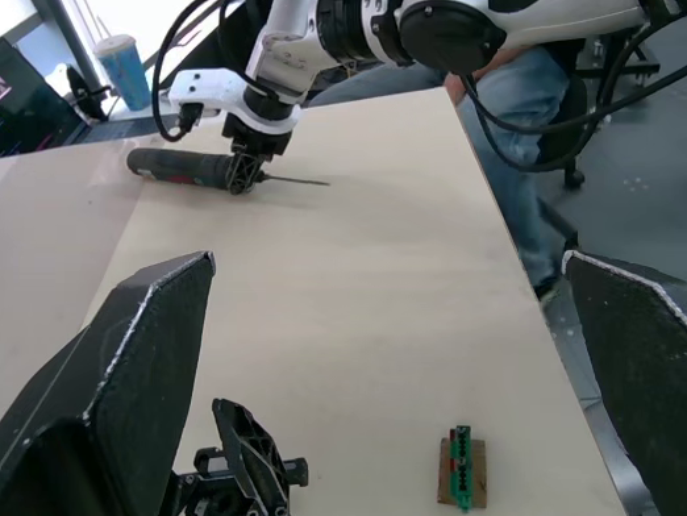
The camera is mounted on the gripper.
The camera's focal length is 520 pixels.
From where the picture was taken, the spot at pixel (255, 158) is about 537mm away.
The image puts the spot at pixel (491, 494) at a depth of 303mm.
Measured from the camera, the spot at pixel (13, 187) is 685mm away.
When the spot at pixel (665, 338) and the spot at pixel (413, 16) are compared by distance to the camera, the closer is the spot at pixel (665, 338).
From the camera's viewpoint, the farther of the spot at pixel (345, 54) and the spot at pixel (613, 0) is the spot at pixel (345, 54).
